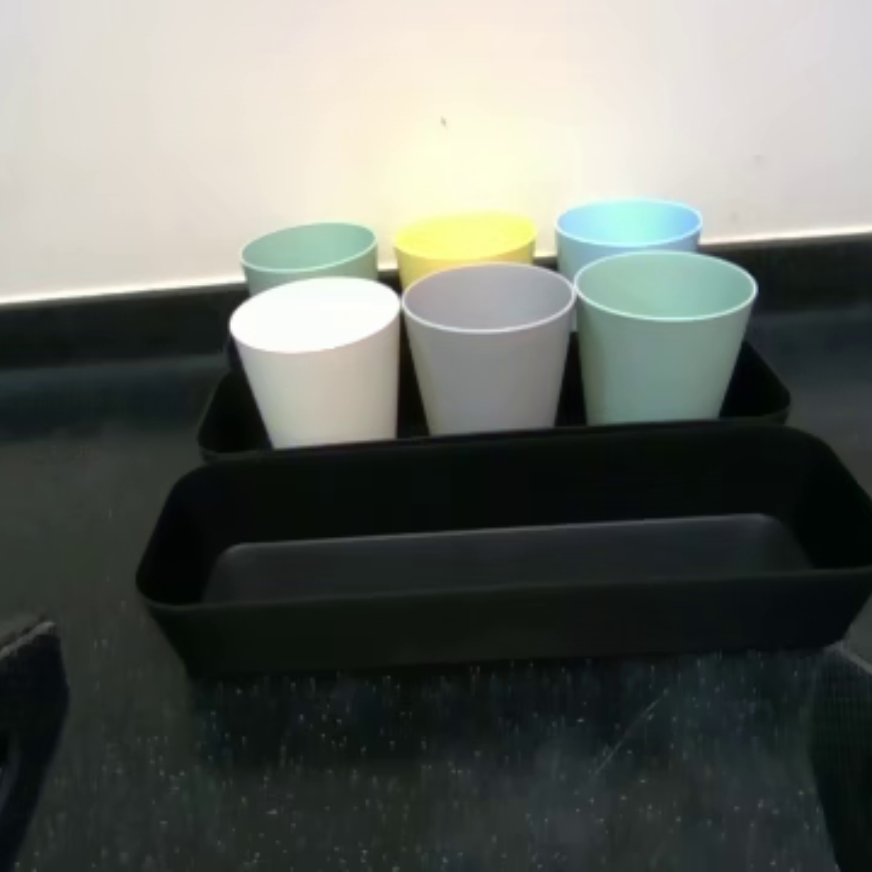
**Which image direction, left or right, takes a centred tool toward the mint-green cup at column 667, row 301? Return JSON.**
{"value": "right"}

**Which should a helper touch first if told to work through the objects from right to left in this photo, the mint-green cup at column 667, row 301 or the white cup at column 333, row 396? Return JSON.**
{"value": "the mint-green cup"}

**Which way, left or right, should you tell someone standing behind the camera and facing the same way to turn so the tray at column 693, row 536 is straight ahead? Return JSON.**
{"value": "right"}

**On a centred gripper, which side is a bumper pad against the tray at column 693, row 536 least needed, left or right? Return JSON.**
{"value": "left"}

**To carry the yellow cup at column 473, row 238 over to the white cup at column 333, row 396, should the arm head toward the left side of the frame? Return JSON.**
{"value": "yes"}

